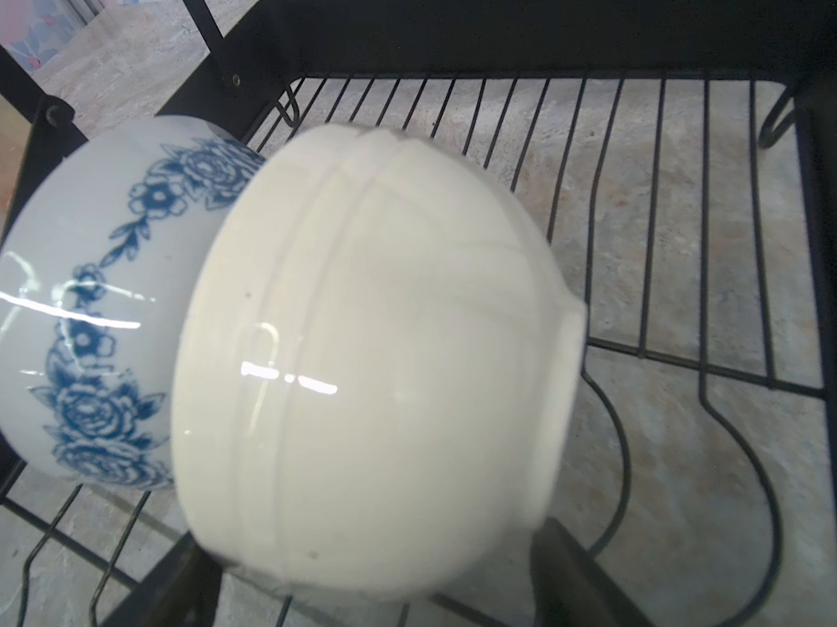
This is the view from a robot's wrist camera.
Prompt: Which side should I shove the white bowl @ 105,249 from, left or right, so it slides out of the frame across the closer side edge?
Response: right

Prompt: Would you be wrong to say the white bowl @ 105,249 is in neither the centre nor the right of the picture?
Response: no

